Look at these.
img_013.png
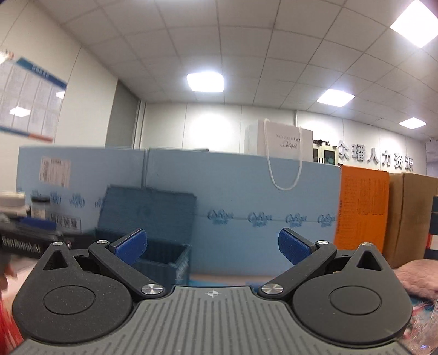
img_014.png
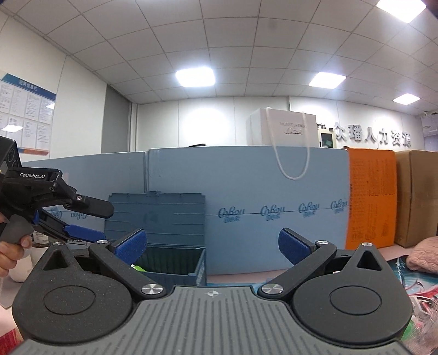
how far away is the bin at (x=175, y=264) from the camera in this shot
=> 1 ft
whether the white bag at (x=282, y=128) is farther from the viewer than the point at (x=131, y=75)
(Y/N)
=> N
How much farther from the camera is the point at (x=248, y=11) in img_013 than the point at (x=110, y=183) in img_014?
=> 4 ft
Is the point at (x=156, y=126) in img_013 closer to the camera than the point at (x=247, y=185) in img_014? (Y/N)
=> N
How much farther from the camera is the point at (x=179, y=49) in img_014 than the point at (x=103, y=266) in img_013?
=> 7 ft
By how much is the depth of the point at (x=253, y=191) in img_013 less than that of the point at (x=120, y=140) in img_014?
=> 11 ft
